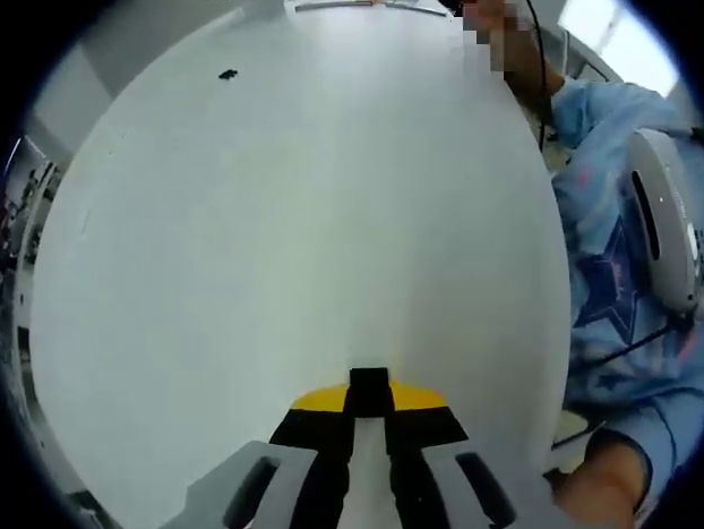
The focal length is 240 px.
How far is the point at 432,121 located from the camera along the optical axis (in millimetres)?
172

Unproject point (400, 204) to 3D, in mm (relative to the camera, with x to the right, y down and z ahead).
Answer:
(30, -39, 148)

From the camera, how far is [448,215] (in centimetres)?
14.5

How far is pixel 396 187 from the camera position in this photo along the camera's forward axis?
0.498ft

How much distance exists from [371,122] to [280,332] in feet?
0.56

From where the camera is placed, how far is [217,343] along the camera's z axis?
0.415 feet

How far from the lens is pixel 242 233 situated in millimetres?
147

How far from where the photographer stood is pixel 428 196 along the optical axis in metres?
0.15

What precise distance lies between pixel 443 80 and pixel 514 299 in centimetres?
24.0

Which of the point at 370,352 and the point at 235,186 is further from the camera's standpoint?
the point at 235,186

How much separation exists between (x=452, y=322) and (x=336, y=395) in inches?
3.02

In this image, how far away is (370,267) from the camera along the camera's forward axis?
0.448 ft

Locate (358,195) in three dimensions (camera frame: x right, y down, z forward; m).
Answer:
(0.004, -0.045, 0.151)

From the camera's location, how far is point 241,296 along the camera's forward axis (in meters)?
0.14

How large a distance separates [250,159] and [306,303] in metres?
0.12

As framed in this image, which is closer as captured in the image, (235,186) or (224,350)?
(224,350)

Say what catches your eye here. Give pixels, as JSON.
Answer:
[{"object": "buckle", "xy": [229, 74]}]

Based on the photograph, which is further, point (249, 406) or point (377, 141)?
point (377, 141)
